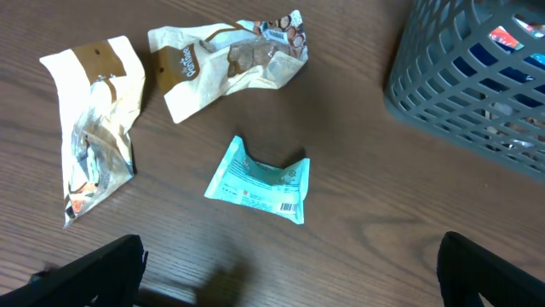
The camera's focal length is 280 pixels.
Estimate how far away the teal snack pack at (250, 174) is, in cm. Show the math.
Actual size ~ 11.6 cm
Opposite edges: (218, 165), (306, 191)
Size in the image = sqrt((306 - 218)**2 + (191 - 165)**2) = 92 px
Distance = focal length * actual size / size in the image = 280 * 11.6 / 92 = 35.3 cm
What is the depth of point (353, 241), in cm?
37.5
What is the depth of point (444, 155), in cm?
41.9
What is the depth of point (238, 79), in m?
0.38
